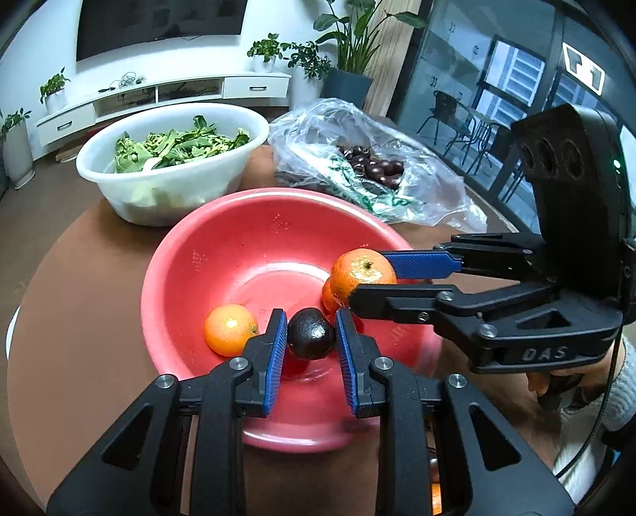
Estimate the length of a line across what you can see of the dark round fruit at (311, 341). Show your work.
Actual size ≈ 2.9 cm
Edges: (311, 307), (311, 360)
Apparent size = 360 − 307 = 53 px
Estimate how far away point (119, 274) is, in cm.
17.3
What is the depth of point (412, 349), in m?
0.135
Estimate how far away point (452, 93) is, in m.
2.048
